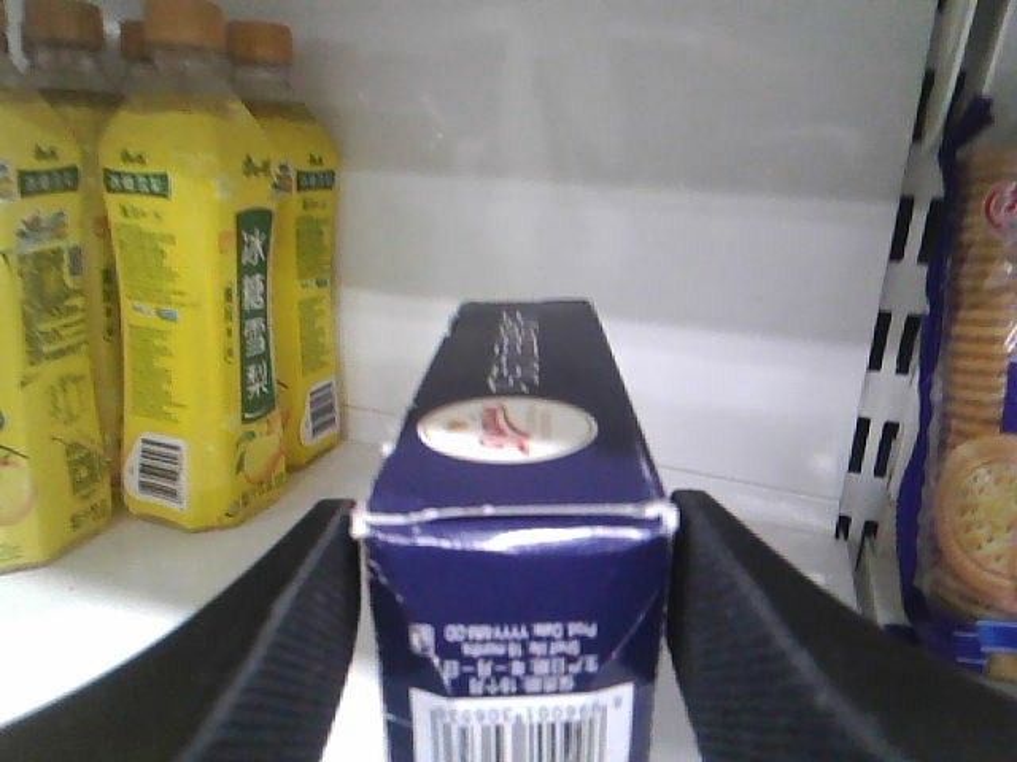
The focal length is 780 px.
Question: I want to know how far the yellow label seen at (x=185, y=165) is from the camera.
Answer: 30.1 cm

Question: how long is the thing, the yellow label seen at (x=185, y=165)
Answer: 17.5 cm

